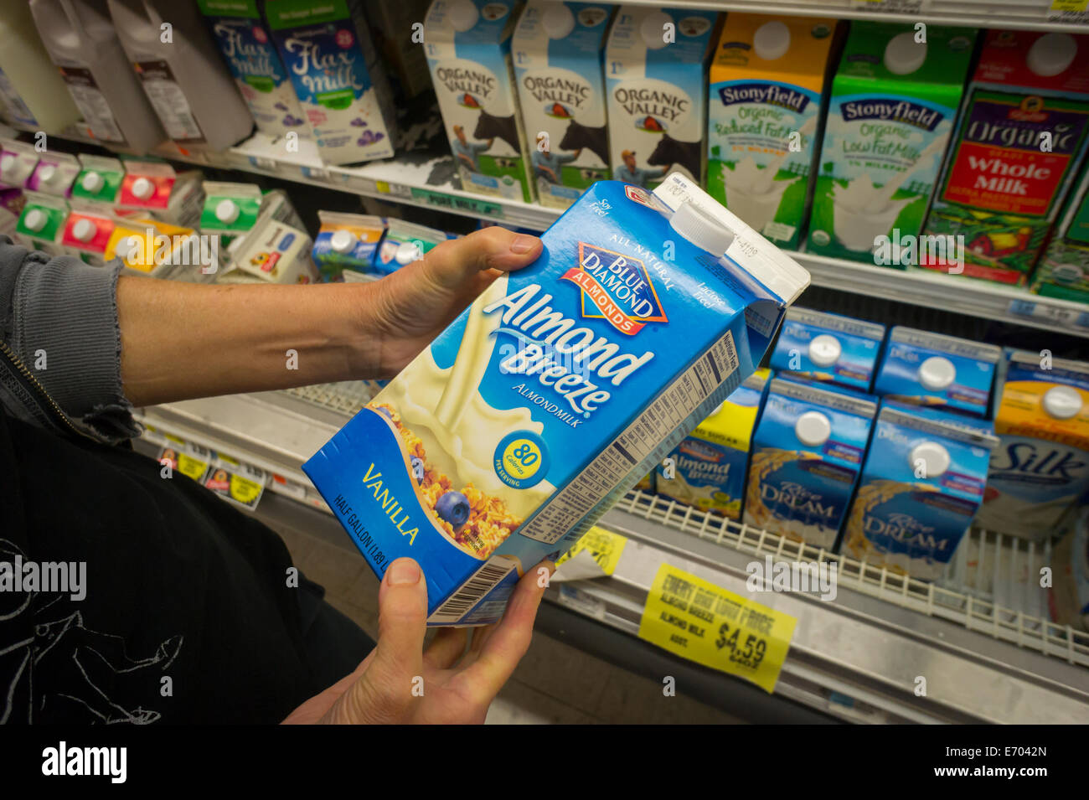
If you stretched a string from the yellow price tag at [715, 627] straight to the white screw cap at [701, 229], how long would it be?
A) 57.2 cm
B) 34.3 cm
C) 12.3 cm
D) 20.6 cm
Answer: B
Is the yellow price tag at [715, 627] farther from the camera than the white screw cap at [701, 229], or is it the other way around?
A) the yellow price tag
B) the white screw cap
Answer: A
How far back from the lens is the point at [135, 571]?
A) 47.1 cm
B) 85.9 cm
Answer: A
